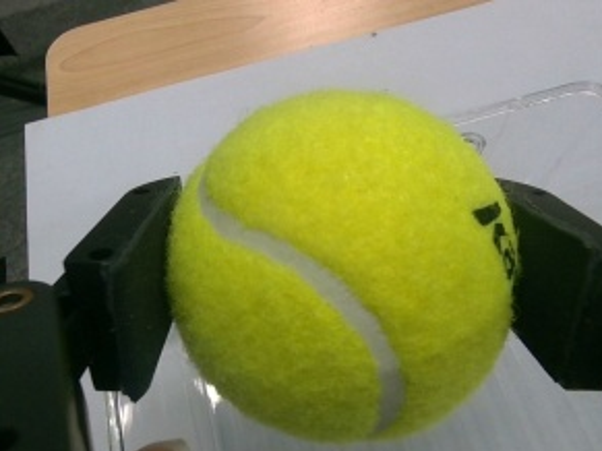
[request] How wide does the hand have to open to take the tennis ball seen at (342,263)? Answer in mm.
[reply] 67 millimeters.
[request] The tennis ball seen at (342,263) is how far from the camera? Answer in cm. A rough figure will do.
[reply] 7 centimeters.
